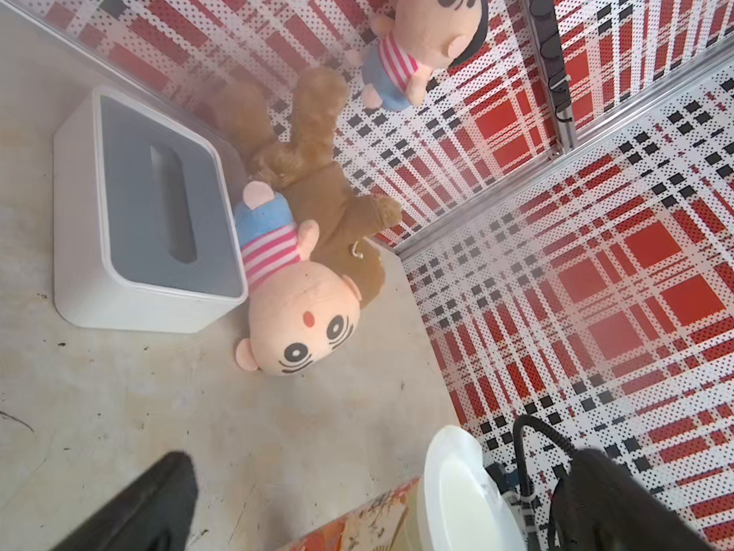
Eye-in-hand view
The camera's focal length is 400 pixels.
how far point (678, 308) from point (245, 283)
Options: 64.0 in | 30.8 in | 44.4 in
30.8 in
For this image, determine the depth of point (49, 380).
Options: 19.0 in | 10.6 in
10.6 in
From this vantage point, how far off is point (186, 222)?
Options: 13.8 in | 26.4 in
13.8 in
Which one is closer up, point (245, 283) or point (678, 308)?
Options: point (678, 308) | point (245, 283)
point (245, 283)
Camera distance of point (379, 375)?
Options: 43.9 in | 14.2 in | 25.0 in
25.0 in
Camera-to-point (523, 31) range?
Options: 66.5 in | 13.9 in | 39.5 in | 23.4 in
23.4 in
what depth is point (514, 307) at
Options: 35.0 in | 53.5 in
35.0 in
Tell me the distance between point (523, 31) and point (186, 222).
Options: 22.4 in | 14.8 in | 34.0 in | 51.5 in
22.4 in
